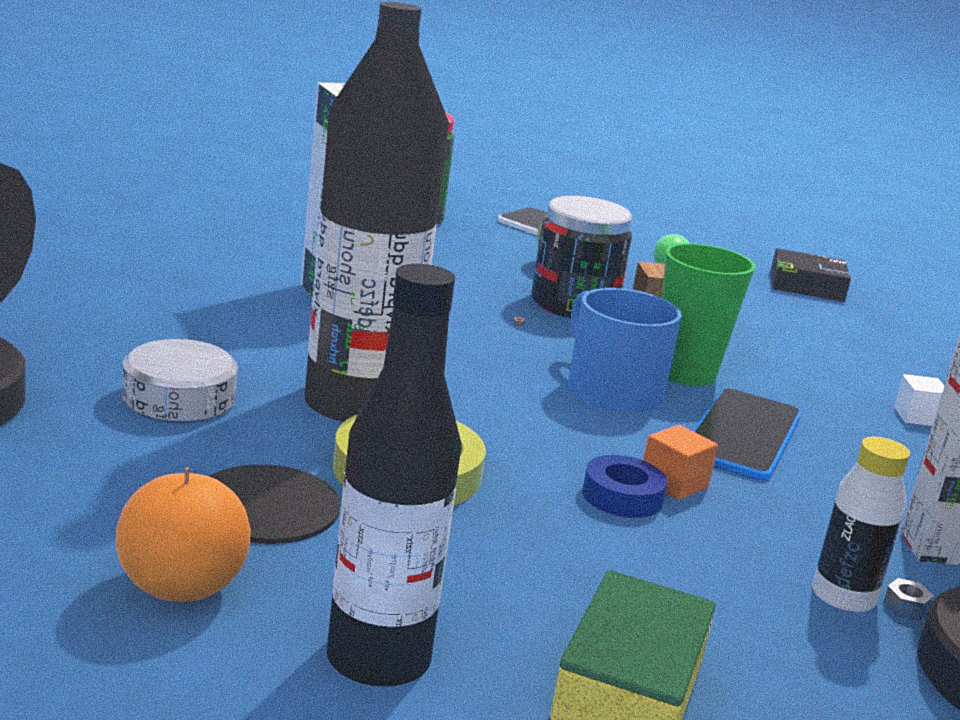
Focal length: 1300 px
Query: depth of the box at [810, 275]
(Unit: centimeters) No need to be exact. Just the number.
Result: 143
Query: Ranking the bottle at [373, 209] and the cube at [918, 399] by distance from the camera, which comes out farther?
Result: cube
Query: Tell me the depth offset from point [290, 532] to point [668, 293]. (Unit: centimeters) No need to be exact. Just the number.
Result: 30
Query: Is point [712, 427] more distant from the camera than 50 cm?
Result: yes
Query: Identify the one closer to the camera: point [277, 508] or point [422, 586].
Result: point [422, 586]
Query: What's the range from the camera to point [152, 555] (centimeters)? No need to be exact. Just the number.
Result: 72
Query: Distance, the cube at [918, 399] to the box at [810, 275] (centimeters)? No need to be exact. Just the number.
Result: 32
